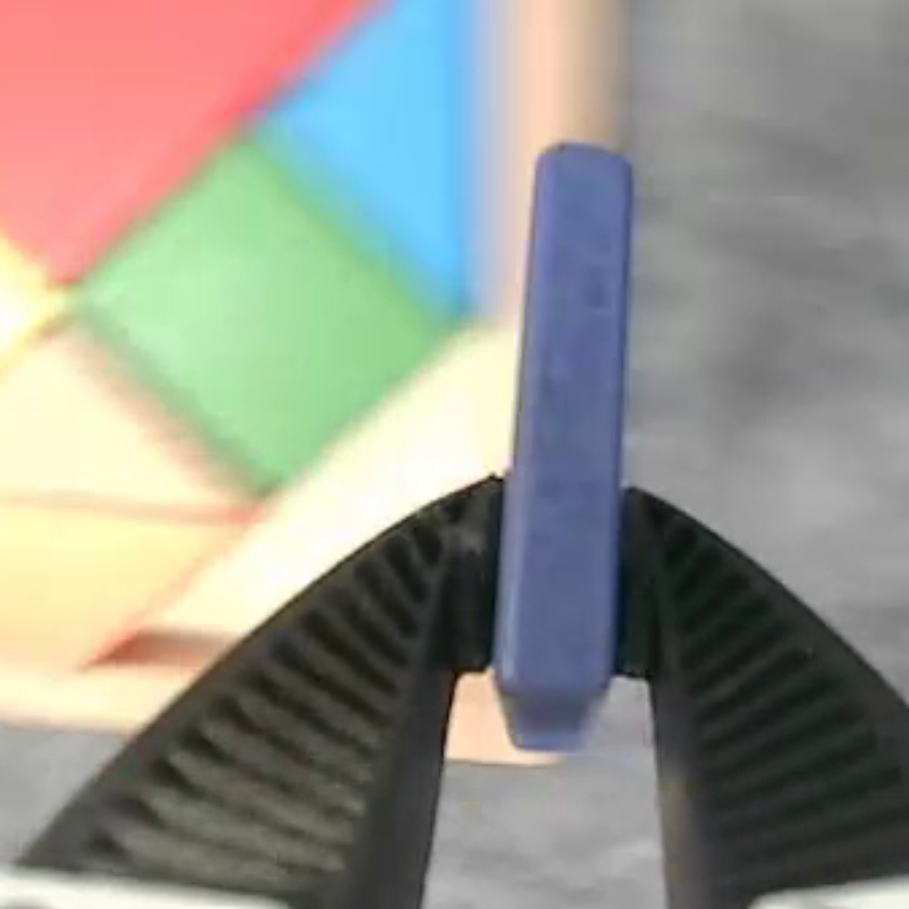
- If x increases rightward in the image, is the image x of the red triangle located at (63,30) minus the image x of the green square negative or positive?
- negative
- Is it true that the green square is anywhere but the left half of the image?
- no
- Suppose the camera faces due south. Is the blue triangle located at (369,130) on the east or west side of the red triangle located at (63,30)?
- west
